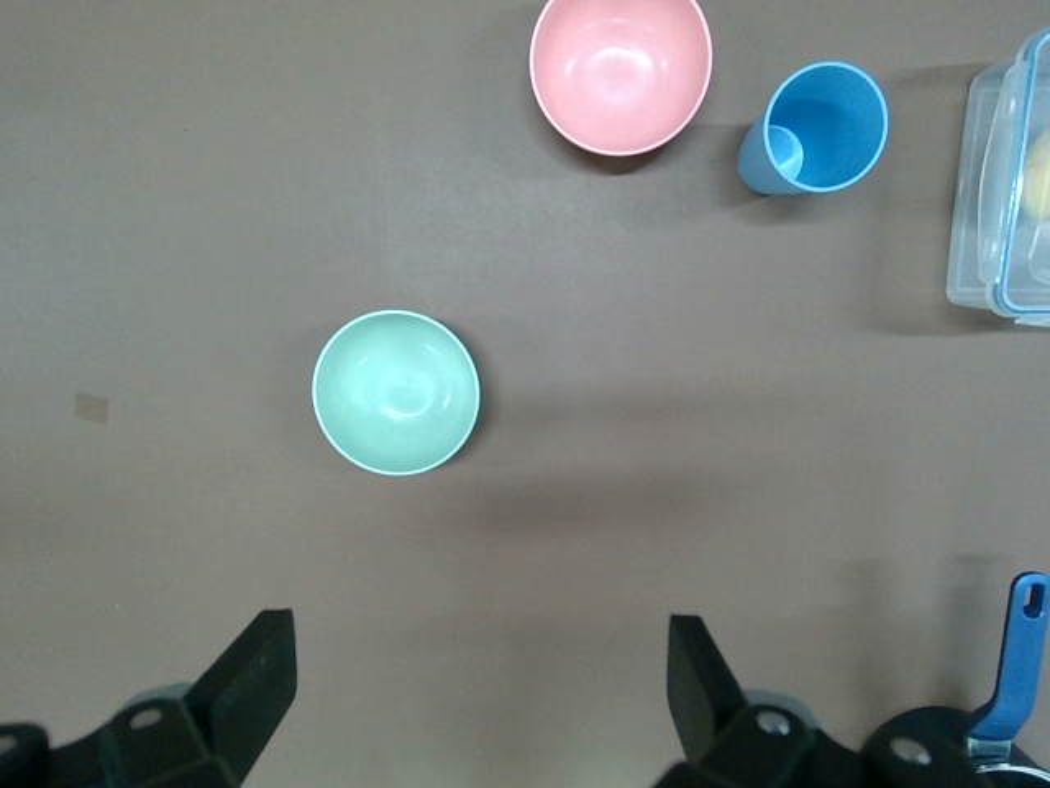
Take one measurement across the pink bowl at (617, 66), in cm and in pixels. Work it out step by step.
Actual size: about 13.3 cm
Edges: (532, 77), (709, 77)
Apparent size = 709 - 532 = 177 px
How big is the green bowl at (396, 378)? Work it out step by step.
Actual size: about 13.7 cm
Edges: (314, 393), (479, 393)
Apparent size = 479 - 314 = 165 px
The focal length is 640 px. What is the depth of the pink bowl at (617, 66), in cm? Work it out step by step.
Distance = focal length * actual size / apparent size = 640 * 13.3 / 177 = 48.1 cm
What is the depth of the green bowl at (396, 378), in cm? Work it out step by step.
Distance = focal length * actual size / apparent size = 640 * 13.7 / 165 = 53.1 cm
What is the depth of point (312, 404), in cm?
56.9
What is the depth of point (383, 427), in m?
0.557
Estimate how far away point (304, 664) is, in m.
0.607
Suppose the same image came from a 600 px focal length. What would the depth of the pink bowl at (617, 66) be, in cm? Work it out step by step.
Distance = focal length * actual size / apparent size = 600 * 13.3 / 177 = 45.1 cm
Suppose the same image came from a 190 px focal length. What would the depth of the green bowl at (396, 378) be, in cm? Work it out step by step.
Distance = focal length * actual size / apparent size = 190 * 13.7 / 165 = 15.8 cm
